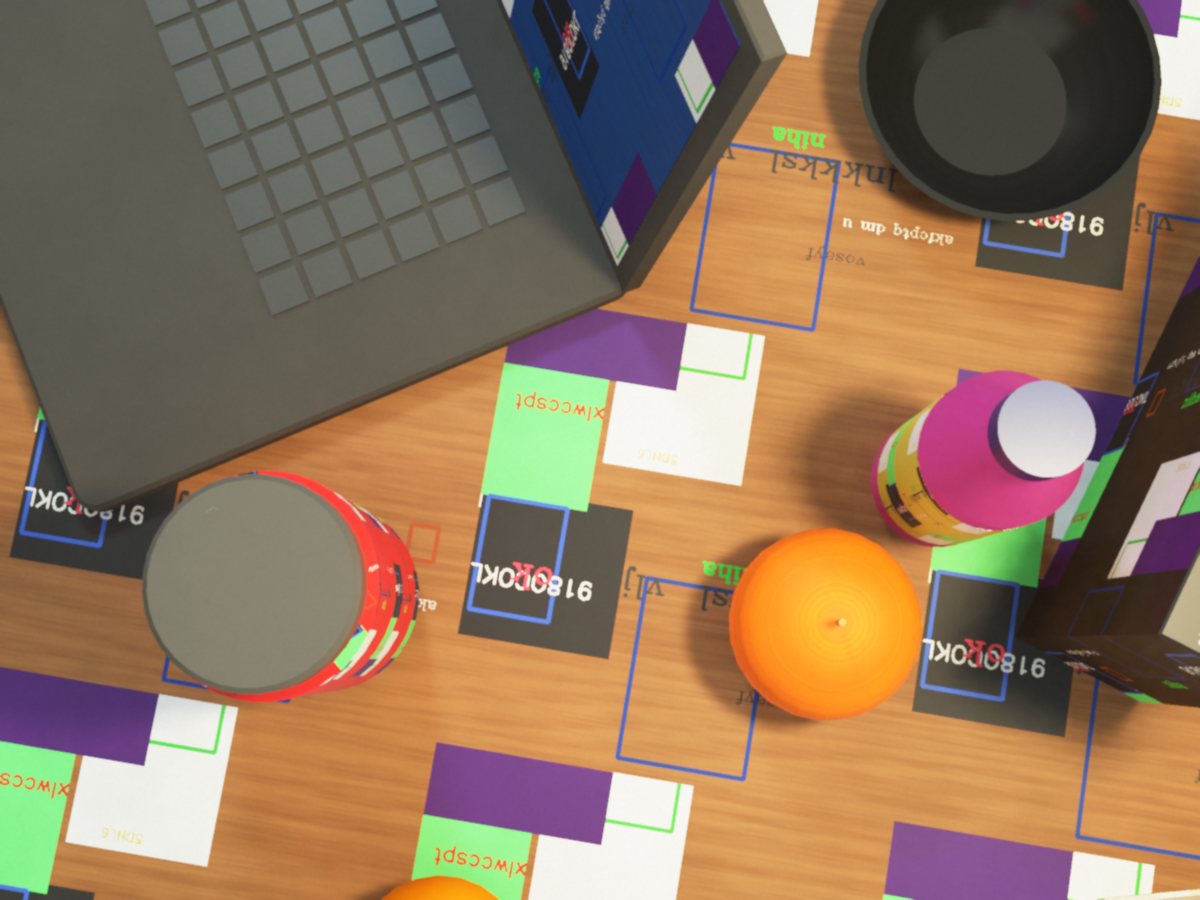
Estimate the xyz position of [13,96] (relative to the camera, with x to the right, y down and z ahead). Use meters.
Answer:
(-0.242, -0.146, 0.638)

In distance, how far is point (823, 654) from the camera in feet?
1.826

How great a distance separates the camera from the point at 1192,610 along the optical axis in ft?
1.518

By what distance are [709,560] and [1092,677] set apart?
0.526ft

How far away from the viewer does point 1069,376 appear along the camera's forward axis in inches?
25.02

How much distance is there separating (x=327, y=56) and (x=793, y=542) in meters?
0.278

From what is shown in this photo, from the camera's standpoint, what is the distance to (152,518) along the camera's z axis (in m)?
0.628

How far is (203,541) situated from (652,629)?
203mm

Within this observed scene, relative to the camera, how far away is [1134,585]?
50.7cm

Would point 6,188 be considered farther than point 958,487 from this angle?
Yes

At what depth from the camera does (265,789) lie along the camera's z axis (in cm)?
61.5

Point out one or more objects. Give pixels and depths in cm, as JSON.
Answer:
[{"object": "bowl", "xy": [1010, 99], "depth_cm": 64.6}, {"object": "jar", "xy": [278, 588], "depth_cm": 48.8}]

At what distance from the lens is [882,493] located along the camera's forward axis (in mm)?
609

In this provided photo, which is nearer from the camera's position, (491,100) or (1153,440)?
(1153,440)

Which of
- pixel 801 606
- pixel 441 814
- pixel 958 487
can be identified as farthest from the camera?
pixel 441 814

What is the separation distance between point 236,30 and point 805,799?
390 mm

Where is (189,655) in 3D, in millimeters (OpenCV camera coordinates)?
(-129, 64, 485)

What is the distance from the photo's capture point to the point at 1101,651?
1.792 ft
